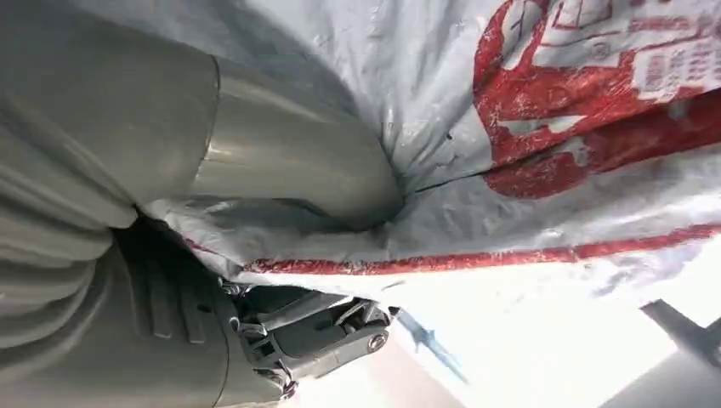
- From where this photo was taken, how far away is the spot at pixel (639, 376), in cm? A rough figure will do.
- 182 cm
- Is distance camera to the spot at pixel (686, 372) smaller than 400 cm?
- yep
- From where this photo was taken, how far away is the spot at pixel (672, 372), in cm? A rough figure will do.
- 174 cm
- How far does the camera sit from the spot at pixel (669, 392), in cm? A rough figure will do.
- 175 cm
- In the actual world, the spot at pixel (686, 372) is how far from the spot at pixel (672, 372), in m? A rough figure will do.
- 0.05 m
